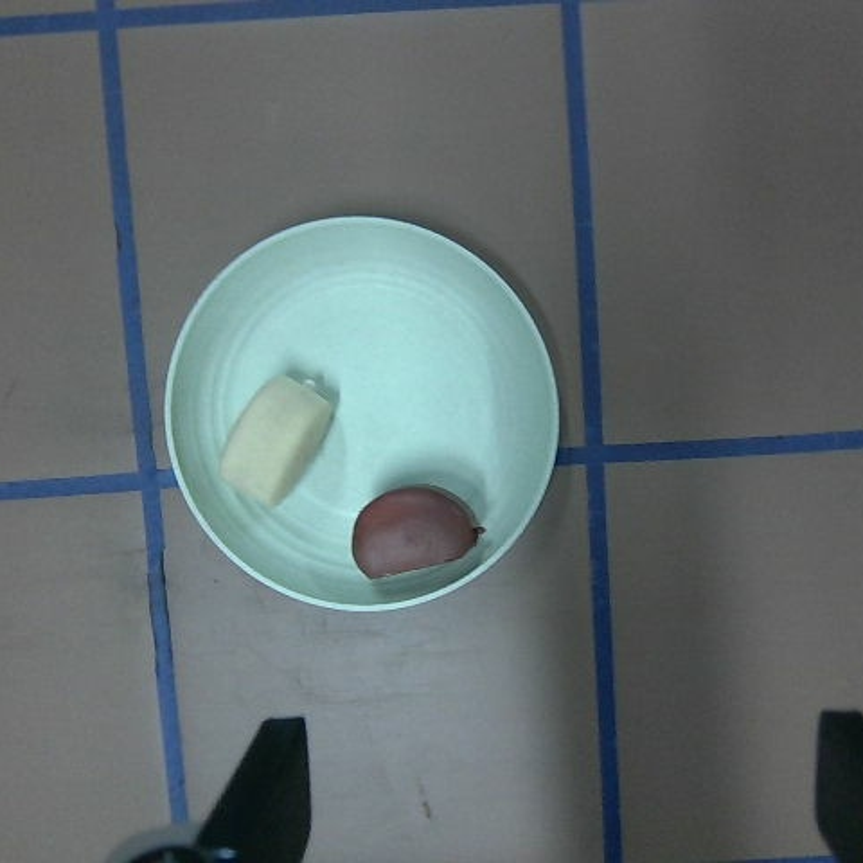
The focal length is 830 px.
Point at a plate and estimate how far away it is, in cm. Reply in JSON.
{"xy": [376, 310], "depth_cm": 44.4}
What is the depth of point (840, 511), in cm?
45.5
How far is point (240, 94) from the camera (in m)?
0.438
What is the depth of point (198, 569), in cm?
45.9
